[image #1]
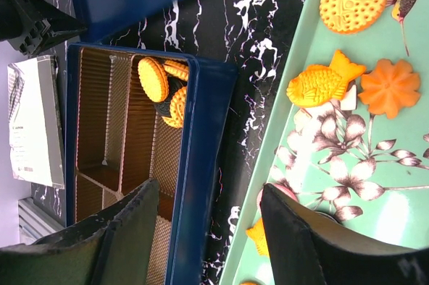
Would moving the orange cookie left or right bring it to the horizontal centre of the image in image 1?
Left.
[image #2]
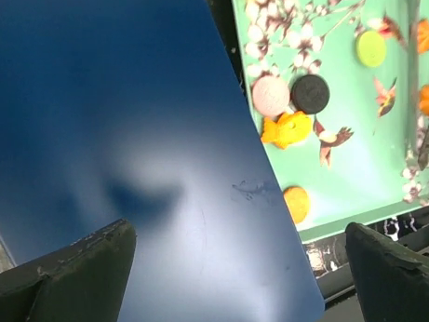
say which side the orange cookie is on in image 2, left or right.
Right.
